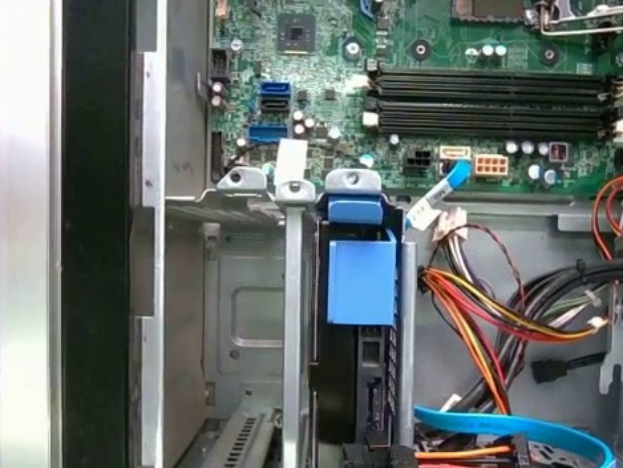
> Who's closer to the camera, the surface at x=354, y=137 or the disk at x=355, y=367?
disk at x=355, y=367
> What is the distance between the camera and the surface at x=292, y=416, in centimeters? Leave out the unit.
16.7
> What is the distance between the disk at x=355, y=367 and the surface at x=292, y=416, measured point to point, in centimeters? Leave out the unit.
2.6
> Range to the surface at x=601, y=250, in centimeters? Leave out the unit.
28.9
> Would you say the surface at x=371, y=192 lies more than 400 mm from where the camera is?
No.
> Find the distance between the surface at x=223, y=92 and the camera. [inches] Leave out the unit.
12.0
